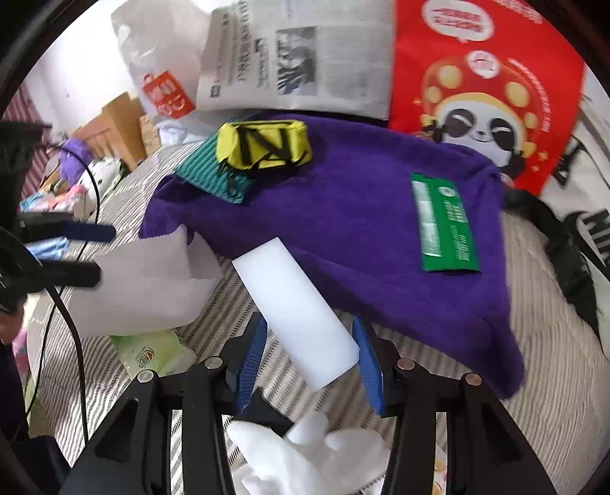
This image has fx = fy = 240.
> Is it point (432, 97) or point (159, 266) that's farther from the camera? Use a full sentence.
Measured from the camera, the farther of point (432, 97) and point (159, 266) is point (432, 97).
> Camera-to-point (176, 199) range? Report lengths in metres. Use a full sentence.
The camera sees point (176, 199) at a depth of 0.225 meters.
> Tell me the distance between point (432, 97) and point (225, 185). Report lengths in metres. Use a full sentence.
The estimated distance from point (225, 185) to point (432, 97) is 0.252 meters.
> How much distance separates the camera from point (244, 160)? Report lengths in metres. Use a full sentence.
Point (244, 160) sits 0.219 meters from the camera.
> Estimate the camera's range to point (346, 413). Report lengths in metres. Use a full sentence.
From the lens, point (346, 413) is about 0.126 meters away.
> What distance is point (225, 185) from the camera at? Report lengths in metres. Use a full sentence.
Relative to the camera, point (225, 185) sits at a depth of 0.223 meters.
> What's the distance to point (260, 420) from the camera position? Report lengths in metres. Use a full sentence.
Along the camera's viewing axis, point (260, 420) is 0.126 meters out.
> I need the actual distance from point (176, 199) to point (244, 160), not the on-screen one. Report lengths in metres. Use a full sentence.
Between point (176, 199) and point (244, 160), the distance is 0.089 meters.
